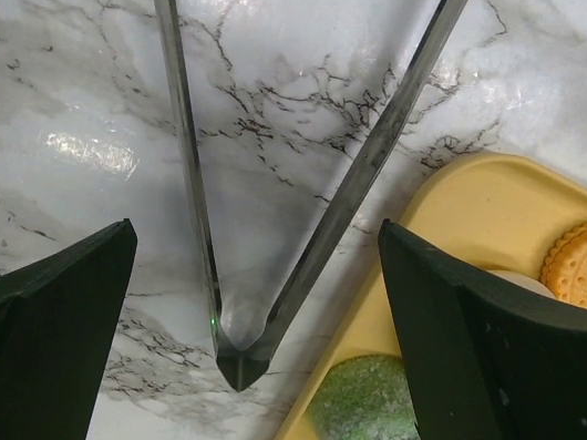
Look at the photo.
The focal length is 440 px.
**What left-right shift would put the TCP in line with the yellow tray at (494, 210) in cm?**
Right by 10.0 centimeters.

**how far ahead along the gripper direction is the yellow tray at (494, 210)
In cm, please.**
2.7 centimeters.

**How should I move, left or right, to get my gripper in line with the green cupcake at (361, 401)?**
Right.

